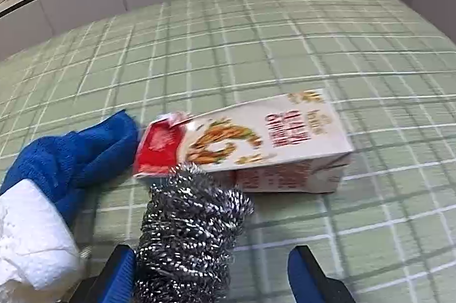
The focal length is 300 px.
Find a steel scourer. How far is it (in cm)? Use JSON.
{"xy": [188, 257], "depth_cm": 10.7}
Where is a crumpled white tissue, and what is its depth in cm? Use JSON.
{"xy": [16, 262], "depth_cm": 9.2}
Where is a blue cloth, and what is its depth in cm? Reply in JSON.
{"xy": [70, 164], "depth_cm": 15.5}
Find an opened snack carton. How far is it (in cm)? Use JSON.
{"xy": [257, 144], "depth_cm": 13.5}
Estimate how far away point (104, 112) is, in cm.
21.8
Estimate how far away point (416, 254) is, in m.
0.119
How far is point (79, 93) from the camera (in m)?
0.240
